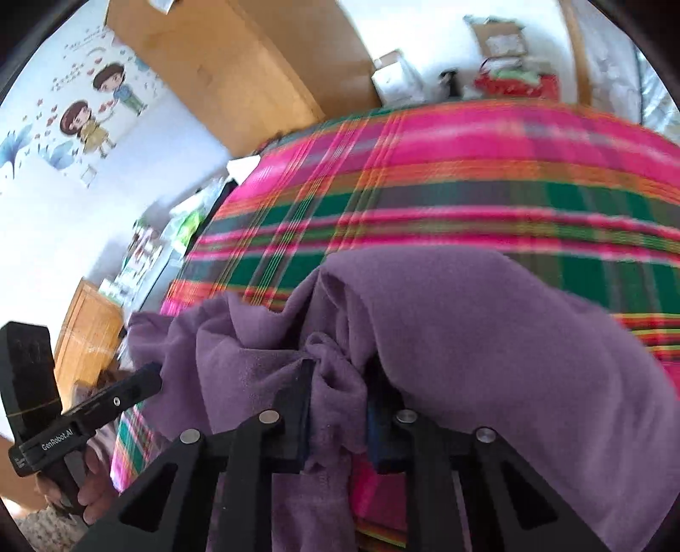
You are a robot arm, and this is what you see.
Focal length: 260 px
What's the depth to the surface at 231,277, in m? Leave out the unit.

0.262

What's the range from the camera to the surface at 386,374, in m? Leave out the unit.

0.091

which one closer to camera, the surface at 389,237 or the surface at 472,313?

surface at 472,313

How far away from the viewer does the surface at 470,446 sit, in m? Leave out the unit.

0.063

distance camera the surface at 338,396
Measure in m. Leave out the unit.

0.092

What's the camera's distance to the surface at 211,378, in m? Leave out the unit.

0.128

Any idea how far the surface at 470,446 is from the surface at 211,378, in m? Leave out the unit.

0.128

